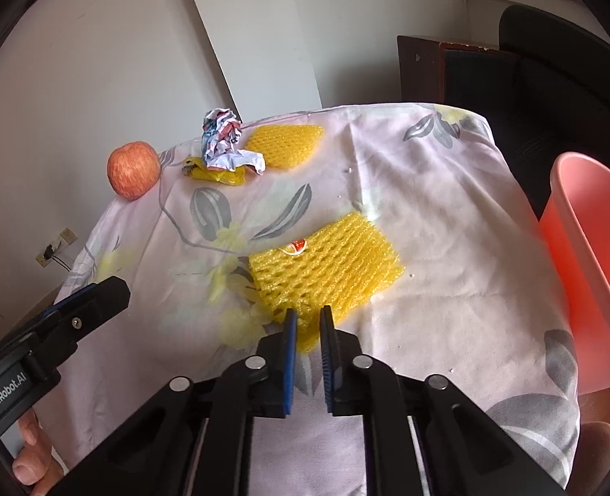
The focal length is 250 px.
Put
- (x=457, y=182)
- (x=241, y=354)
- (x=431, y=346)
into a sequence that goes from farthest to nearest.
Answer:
(x=457, y=182) > (x=241, y=354) > (x=431, y=346)

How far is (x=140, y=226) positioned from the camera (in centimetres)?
23.9

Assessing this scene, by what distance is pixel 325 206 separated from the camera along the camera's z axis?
7.35 inches

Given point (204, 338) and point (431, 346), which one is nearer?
point (431, 346)

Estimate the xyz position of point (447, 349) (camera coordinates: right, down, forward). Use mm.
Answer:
(73, 52, 105)

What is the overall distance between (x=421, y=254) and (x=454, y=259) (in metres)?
0.022

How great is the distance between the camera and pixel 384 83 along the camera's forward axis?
94.4 centimetres

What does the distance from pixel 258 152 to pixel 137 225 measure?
16.5 cm

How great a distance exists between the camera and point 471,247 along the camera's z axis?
0.441ft

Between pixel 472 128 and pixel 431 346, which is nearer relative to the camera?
pixel 431 346

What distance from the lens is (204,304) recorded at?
15.7 centimetres

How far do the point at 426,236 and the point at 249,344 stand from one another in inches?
5.10

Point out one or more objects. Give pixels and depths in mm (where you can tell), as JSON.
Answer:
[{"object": "red bin", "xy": [586, 242]}, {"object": "tabletop", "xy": [446, 210], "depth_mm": 155}, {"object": "yellow foam fruit net", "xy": [326, 264]}]

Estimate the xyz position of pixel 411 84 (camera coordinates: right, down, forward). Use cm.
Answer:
(32.5, -50.2, 58.5)

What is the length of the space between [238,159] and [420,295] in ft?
0.588

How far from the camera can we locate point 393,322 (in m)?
0.122

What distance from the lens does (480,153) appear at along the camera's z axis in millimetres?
179

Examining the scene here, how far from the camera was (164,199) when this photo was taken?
0.252 meters
